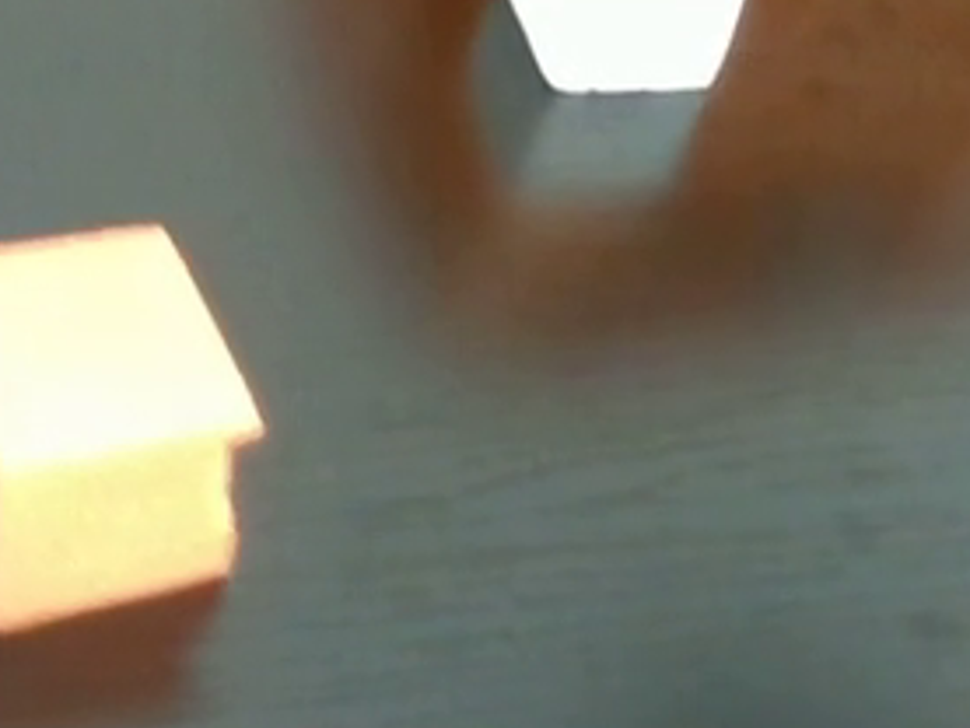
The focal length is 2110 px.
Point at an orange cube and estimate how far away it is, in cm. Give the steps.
Location: (75, 407)
Edge pixels: (34, 243), (123, 599)
Size in pixels = √((123 - 34)² + (599 - 243)²) = 367 px
Actual size ≈ 5.2 cm
Distance from the camera = focal length · actual size / size in pixels = 2110 · 5.2 / 367 = 29.9 cm
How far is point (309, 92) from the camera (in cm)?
39.0
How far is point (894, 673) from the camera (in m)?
0.352
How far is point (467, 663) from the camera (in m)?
0.326
